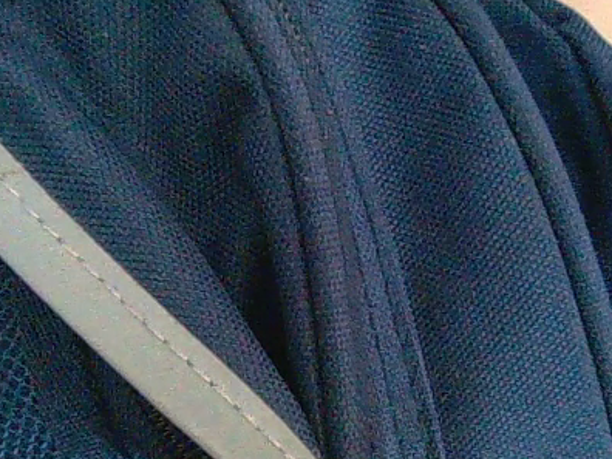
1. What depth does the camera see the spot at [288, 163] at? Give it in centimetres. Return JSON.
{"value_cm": 9.0}
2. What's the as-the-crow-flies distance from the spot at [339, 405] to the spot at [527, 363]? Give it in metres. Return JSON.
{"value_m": 0.038}
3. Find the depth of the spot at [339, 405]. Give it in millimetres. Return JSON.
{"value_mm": 81}
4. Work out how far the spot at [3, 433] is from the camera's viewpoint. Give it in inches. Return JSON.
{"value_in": 3.7}
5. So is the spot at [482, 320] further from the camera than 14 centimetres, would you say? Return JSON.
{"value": false}
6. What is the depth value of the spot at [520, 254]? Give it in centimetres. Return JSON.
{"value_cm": 10.2}
